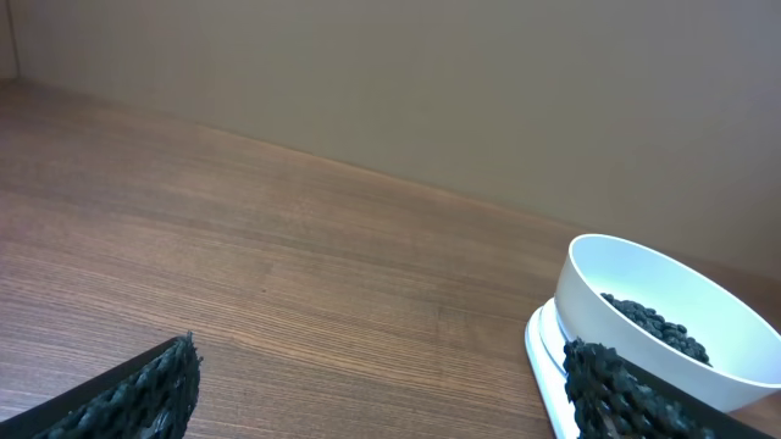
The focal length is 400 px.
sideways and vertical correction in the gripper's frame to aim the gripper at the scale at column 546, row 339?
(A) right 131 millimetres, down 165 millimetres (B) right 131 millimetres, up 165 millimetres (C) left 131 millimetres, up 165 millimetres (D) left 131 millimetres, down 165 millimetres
(A)
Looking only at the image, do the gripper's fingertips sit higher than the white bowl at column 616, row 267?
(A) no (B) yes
(A)
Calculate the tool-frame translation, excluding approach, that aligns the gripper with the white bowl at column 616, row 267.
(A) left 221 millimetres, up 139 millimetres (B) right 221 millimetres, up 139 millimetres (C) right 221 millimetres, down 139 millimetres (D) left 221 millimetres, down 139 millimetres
(C)
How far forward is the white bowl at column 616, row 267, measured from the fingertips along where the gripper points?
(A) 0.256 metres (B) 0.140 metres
(A)
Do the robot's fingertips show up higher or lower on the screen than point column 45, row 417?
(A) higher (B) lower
(A)
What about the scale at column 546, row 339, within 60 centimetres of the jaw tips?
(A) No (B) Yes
(B)
